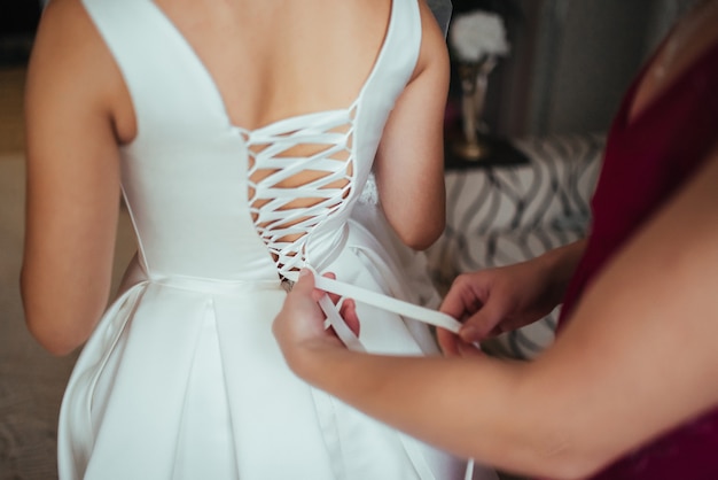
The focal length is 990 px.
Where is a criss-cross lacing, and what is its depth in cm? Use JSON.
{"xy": [298, 179], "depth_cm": 129.4}
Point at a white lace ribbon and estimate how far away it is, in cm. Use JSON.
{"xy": [372, 301], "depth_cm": 119.6}
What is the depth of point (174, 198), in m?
1.242
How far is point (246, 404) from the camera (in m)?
1.275
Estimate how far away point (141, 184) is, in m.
1.232
